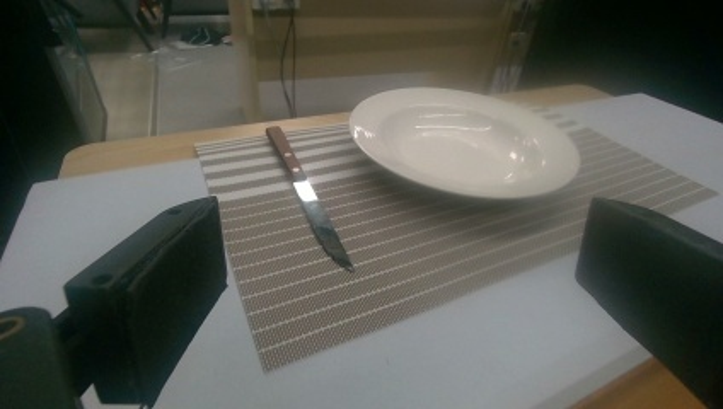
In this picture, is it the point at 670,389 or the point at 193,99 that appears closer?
the point at 670,389

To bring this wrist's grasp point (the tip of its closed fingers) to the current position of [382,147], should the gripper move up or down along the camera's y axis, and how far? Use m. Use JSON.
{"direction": "up", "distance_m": 0.054}

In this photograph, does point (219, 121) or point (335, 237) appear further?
point (219, 121)

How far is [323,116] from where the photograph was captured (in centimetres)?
48.5

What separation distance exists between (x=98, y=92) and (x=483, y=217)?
71.87 inches

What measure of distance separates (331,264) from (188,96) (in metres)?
2.240

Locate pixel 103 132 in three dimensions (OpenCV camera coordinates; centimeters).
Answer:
(-107.9, -30.4, 153.2)

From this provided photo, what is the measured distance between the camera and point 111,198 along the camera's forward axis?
291 millimetres

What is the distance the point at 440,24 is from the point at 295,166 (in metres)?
1.626

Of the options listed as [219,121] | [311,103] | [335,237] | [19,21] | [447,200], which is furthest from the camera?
[311,103]

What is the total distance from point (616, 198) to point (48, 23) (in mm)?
1384

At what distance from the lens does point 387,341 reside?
21.0cm

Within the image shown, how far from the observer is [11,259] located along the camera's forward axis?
0.238 metres

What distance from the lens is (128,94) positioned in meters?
2.104

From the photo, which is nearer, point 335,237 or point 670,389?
point 670,389

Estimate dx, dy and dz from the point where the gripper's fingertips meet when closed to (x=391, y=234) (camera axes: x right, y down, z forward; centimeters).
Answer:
(1.3, 2.1, 17.1)

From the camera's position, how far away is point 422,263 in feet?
0.855

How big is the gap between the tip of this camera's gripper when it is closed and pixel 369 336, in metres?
0.124

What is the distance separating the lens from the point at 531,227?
30.2cm

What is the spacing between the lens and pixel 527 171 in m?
0.333

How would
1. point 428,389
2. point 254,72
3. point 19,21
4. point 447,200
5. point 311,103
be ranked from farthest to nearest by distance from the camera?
point 311,103 → point 254,72 → point 19,21 → point 447,200 → point 428,389

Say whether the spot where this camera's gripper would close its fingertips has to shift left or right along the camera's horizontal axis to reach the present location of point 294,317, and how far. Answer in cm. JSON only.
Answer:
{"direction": "left", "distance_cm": 5.0}

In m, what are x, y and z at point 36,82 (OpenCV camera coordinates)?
(-0.925, -0.348, 1.045)

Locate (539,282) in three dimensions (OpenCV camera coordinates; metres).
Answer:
(0.124, 0.054, 0.256)

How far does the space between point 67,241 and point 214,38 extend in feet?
11.111

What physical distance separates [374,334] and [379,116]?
0.234 meters

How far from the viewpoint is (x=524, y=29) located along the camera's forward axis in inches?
68.77
